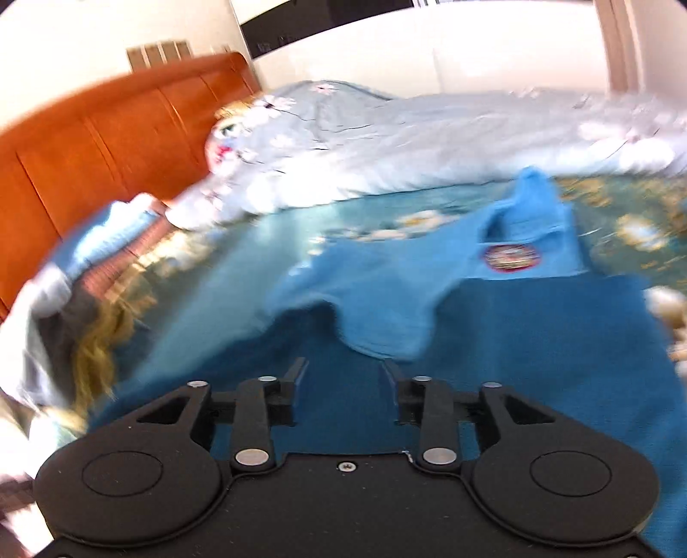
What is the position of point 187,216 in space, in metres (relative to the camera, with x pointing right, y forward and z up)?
(-0.435, 0.765, 0.191)

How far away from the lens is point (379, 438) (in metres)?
0.197

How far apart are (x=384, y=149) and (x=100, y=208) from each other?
821 mm

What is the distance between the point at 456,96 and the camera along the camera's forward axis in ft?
3.498

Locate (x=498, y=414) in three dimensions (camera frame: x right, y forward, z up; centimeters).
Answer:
(3.6, 6.8, -3.1)

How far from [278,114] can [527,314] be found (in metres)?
1.060

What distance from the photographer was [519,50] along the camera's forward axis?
114.5 cm

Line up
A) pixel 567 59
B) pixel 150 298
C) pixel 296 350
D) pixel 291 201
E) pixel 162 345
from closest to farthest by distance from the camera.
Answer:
pixel 296 350 → pixel 162 345 → pixel 150 298 → pixel 291 201 → pixel 567 59

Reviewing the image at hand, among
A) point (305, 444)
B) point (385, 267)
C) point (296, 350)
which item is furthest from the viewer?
point (385, 267)

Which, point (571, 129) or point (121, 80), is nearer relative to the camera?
point (571, 129)

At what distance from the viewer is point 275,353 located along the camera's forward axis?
28.8 centimetres

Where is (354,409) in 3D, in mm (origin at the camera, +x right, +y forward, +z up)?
(3, 222, -88)

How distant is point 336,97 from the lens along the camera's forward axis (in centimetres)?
121.2

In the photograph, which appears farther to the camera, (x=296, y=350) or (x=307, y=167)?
(x=307, y=167)

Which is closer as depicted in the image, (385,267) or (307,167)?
(385,267)

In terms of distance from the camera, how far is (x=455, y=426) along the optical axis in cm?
6.7

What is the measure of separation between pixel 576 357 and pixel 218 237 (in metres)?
0.697

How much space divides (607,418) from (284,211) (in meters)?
0.651

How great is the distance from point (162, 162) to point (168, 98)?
29.5 centimetres

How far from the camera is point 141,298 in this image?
0.563 m

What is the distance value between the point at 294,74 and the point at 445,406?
2.017 metres

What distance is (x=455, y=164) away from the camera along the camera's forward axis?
1.642ft

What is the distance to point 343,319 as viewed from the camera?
28.4cm
